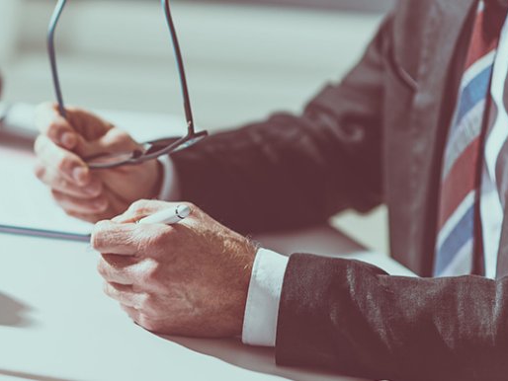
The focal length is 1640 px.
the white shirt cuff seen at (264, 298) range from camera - 145.8 centimetres
